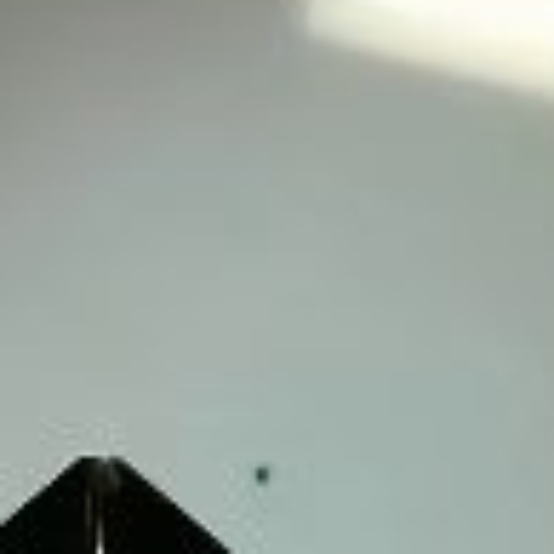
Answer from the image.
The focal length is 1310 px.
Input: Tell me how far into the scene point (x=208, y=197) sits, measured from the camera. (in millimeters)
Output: approximately 373mm
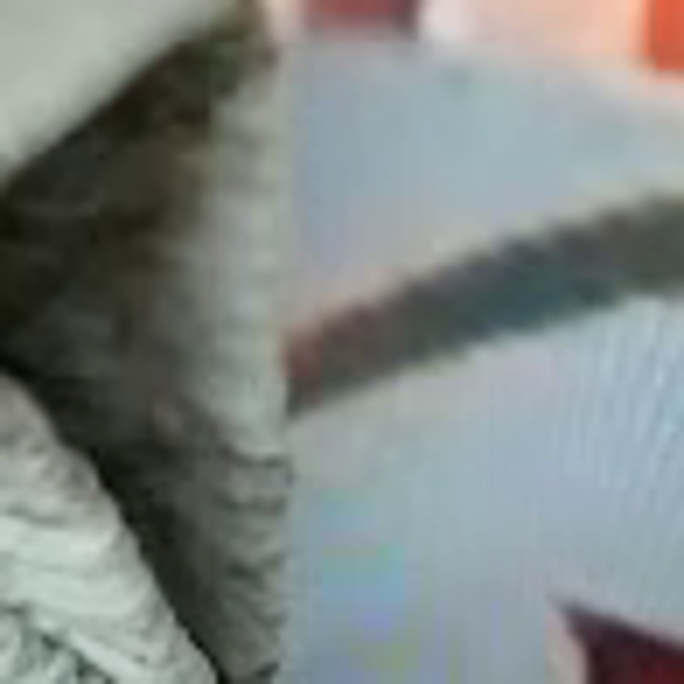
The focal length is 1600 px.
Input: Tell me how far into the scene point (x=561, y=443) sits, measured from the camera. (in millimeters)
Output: approximately 112mm
